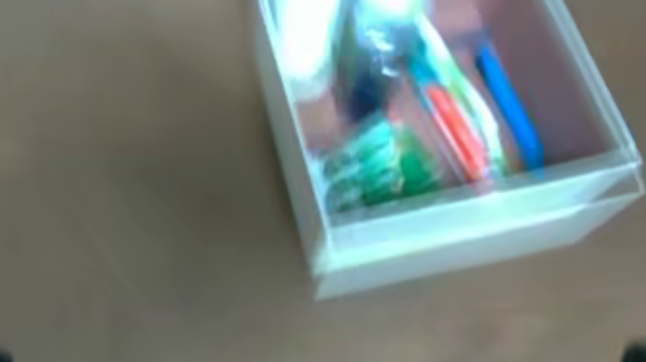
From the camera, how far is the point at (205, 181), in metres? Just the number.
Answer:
0.431
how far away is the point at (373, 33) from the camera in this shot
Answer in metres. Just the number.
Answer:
0.371
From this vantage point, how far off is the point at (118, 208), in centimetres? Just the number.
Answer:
41.6
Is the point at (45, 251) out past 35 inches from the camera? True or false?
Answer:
false
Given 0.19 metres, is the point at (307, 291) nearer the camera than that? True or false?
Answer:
false
